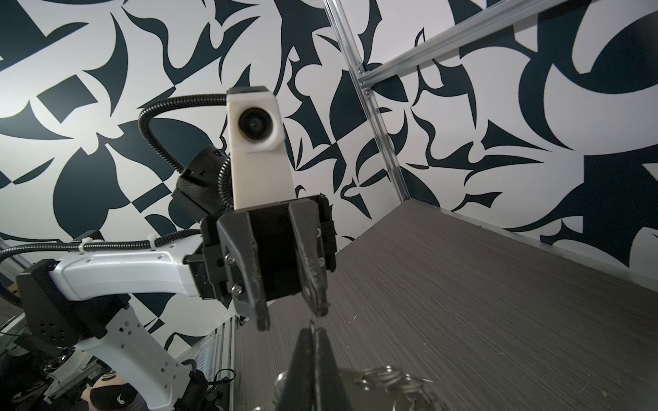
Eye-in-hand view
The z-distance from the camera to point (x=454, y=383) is 36.1cm.
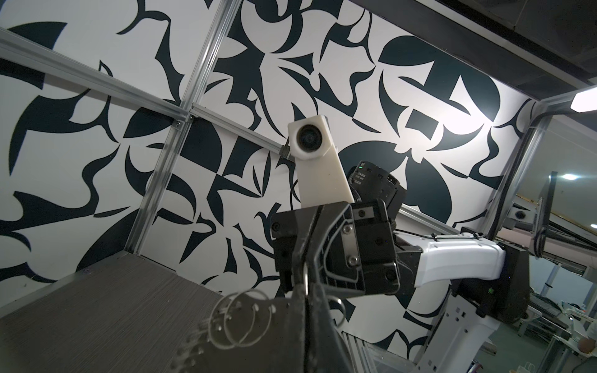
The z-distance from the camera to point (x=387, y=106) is 66.9cm.
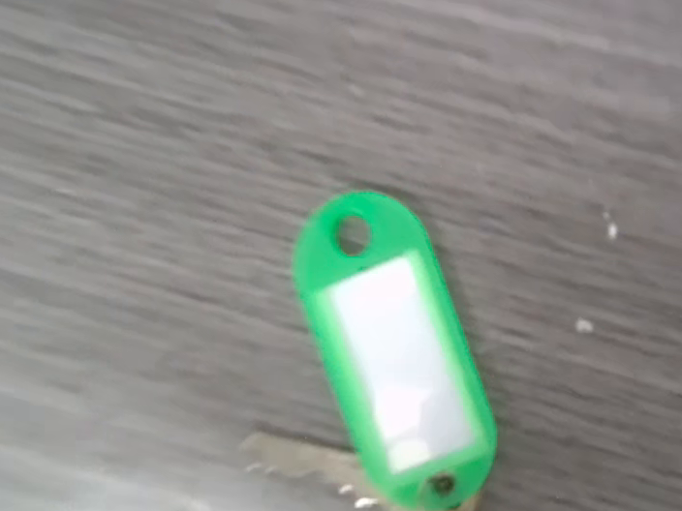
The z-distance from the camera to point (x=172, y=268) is 11.6cm.
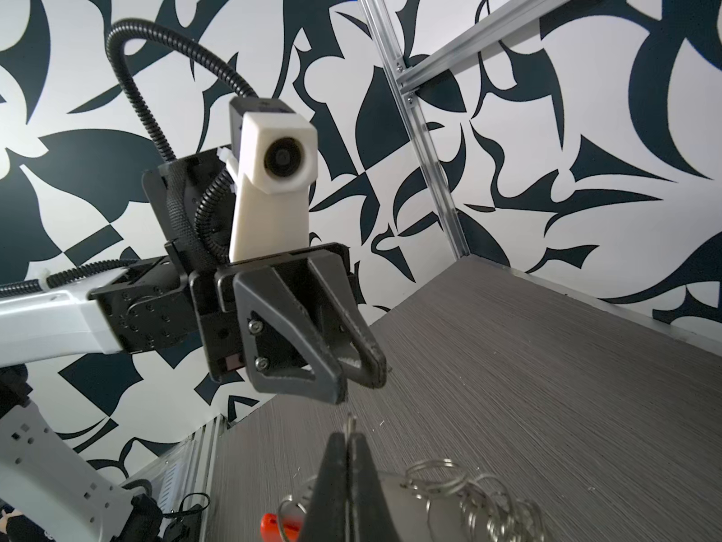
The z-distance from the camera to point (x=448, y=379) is 50.4cm.
